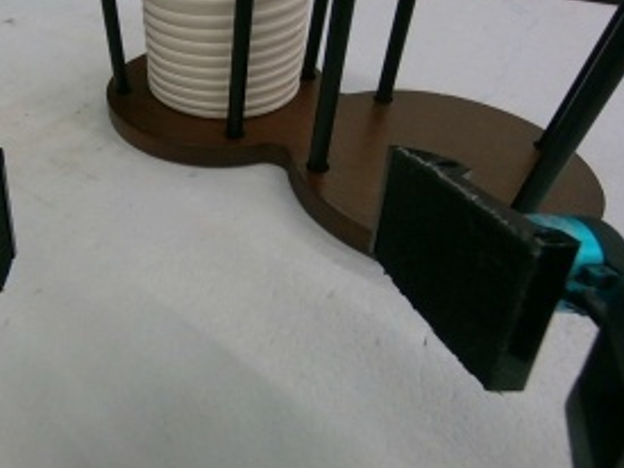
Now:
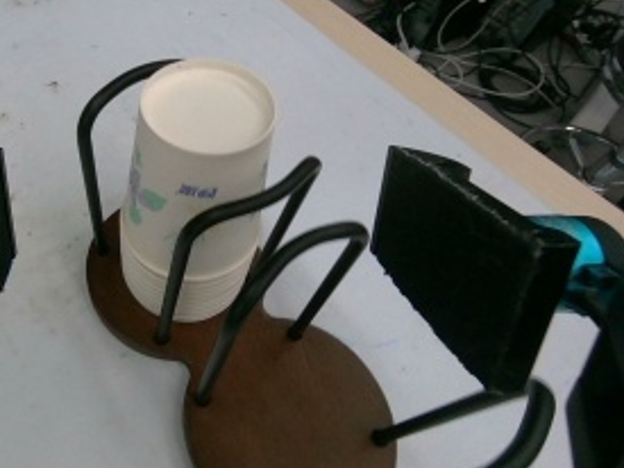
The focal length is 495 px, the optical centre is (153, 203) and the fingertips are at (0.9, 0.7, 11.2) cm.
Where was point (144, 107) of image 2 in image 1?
out of view
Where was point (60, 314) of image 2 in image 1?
[94, 162]
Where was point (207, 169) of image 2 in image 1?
out of view
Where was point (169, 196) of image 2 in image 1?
out of view
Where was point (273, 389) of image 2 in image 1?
[395, 140]
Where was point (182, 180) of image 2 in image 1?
out of view
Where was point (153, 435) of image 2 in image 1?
[273, 229]
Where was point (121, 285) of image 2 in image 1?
[163, 109]
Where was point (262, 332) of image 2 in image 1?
[347, 107]
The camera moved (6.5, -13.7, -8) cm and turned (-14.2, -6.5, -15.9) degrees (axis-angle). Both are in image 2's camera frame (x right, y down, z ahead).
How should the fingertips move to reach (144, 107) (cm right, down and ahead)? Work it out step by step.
Same point in image 1: out of view, so can't triangulate
Estimated depth ≈ 19.3 cm
Right of the camera = (x − centre x) × depth ÷ focal length = (144 − 153) × 19.3 ÷ 495 = -0.4 cm
Down from the camera = (y − centre y) × depth ÷ focal length = (107 − 203) × 19.3 ÷ 495 = -3.7 cm
Offset = (right, down, depth) − fingertips = (-0.4, -3.7, 19.3) − (0.9, 0.7, 11.2) = (-1.3, -4.4, 8.1) cm
Would the fingertips close on that exact spot? no
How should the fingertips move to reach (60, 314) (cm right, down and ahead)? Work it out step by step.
Same point in image 1: (94, 162)
Lens distortion: small
Without the rotation = (94, 162) rotated by (14.2, 6.5, 15.9) degrees = (180, 28)
Shift in y = 28 − 314 = -286 px
Pixels from centre = 28 − 203 = -175 px
Depth = (focal length × move down − pixels from centre × move ahead) ÷ shift = (495 × (-13.7) − (-175) × (-8)) ÷ (-286) = (-6781.5 − 1400) ÷ (-286) = -8181.5 ÷ (-286) = 28.6 cm
Right of the camera = (x − centre x) × depth ÷ focal length = (60 − 153) × 28.6 ÷ 495 = -5.4 cm
Down from the camera = (y − centre y) × depth ÷ focal length = (314 − 203) × 28.6 ÷ 495 = 6.4 cm
Offset = (right, down, depth) − fingertips = (-5.4, 6.4, 28.6) − (0.9, 0.7, 11.2) = (-6.3, 5.7, 17.4) cm
Would the fingertips close on that exact spot? no
